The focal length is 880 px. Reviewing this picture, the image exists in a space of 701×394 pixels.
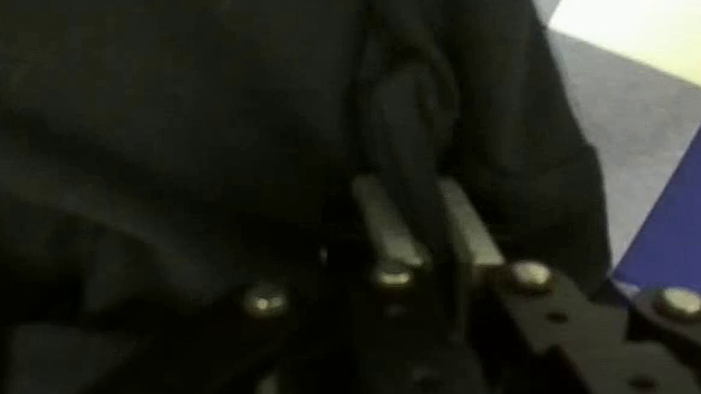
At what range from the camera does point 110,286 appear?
0.16 meters

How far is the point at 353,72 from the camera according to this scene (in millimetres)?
158

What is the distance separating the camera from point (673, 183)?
0.19 meters

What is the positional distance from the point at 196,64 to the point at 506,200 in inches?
2.38

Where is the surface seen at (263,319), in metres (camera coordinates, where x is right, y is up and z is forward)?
(-0.012, -0.016, 0.118)

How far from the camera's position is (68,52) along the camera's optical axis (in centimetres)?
14.6

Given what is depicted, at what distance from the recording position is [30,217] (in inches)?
6.11

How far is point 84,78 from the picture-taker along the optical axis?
5.82 inches

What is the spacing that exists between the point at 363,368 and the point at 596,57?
9.5 centimetres

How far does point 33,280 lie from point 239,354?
0.218 ft

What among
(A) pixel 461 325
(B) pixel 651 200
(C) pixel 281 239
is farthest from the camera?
(B) pixel 651 200

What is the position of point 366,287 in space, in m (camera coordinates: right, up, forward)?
(0.002, -0.013, 0.130)

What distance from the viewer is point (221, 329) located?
0.12 m

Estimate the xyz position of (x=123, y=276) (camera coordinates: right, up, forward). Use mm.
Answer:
(-42, -15, 159)

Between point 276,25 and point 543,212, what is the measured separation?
0.06 metres

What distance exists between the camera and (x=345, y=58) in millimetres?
156

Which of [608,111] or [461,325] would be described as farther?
[608,111]

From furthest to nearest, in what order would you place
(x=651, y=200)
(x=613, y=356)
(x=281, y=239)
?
(x=651, y=200) → (x=281, y=239) → (x=613, y=356)

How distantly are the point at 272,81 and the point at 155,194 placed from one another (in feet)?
0.10

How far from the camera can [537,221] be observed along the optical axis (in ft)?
0.55

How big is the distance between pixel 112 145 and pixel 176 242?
2.1cm

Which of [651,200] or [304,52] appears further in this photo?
[651,200]

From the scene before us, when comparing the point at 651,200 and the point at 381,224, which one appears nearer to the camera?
the point at 381,224
